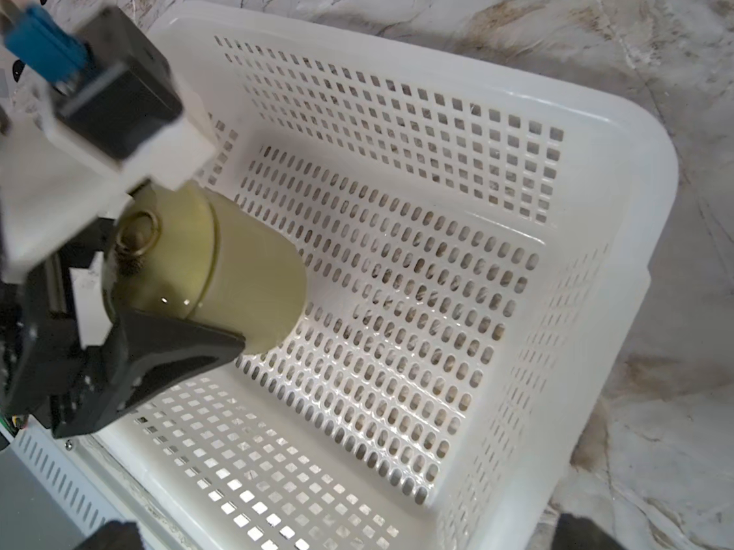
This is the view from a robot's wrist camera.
Query: For alignment with the white basket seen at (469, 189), is a left correction of the hand required? Format: JSON
Result: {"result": false}
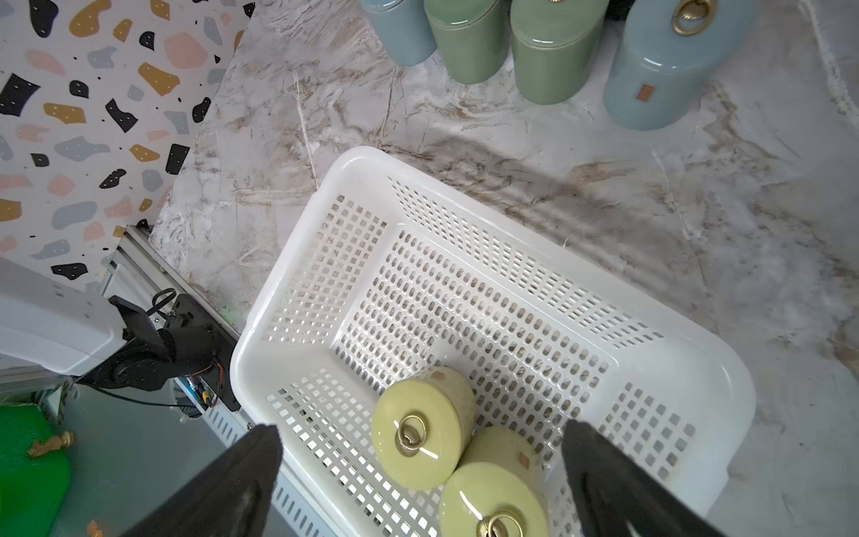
Query: For alignment with the pale blue tea canister seen at (398, 40), is a left correction of the hand required? Format: JSON
Result: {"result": true}
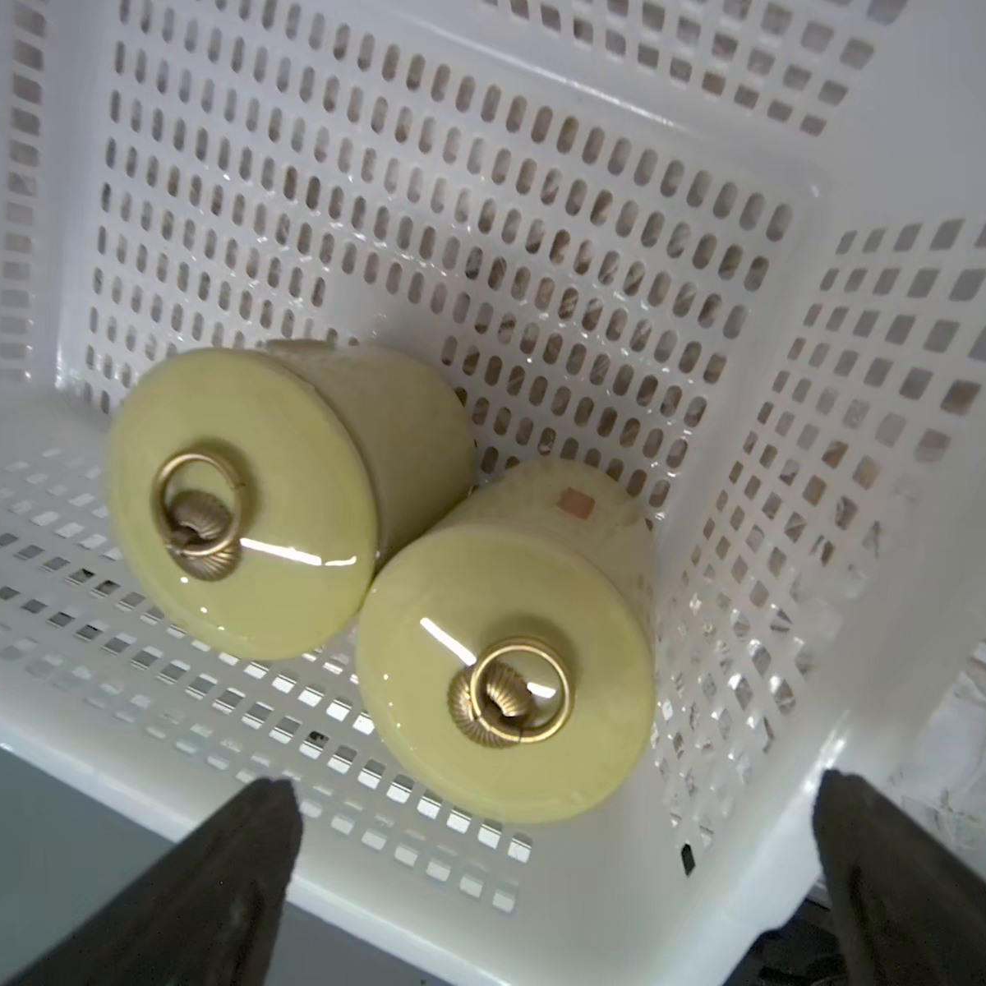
Query: For alignment with the white basket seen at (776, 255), is a left correction of the hand required? Format: JSON
Result: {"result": false}
